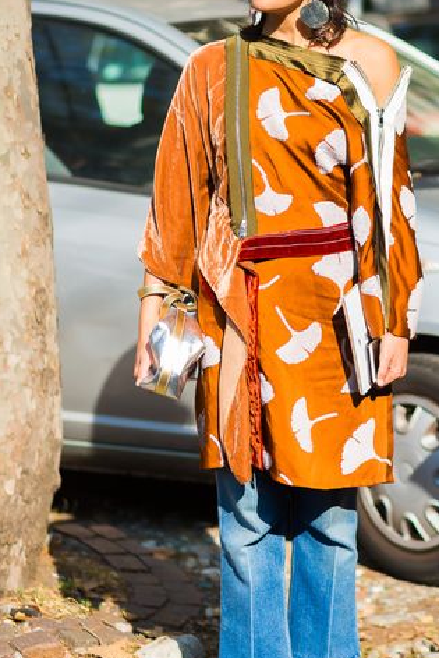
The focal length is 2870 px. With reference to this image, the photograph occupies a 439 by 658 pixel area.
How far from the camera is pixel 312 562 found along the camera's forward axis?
644 centimetres

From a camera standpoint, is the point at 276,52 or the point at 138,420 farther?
the point at 138,420

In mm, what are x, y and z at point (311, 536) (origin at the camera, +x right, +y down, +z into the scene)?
(205, 461, 6414)

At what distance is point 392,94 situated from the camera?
6.06 metres

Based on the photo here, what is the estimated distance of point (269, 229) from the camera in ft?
19.9

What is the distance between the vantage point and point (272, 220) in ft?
19.9

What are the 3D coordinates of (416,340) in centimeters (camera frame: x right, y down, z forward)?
(58, 4, 847)

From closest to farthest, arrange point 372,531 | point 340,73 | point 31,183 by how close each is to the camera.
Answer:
1. point 340,73
2. point 31,183
3. point 372,531

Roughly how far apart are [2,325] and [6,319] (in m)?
0.02

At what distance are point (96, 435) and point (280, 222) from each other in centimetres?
319

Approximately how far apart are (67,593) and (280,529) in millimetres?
1555

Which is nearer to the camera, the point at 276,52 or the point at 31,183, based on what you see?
the point at 276,52

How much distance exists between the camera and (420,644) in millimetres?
7813

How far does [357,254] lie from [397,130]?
0.28 meters

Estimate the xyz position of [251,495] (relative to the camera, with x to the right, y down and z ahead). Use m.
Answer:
(0.07, 0.36, 6.23)

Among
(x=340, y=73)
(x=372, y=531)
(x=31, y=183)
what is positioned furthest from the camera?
(x=372, y=531)

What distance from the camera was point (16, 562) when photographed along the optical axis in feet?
24.7

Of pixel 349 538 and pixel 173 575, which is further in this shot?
pixel 173 575

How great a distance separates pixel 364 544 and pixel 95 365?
1.05 m

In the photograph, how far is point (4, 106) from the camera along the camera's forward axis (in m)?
7.11

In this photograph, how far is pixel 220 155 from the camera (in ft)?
20.1

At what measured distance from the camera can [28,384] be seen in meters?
7.32

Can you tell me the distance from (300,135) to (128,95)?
3.54m
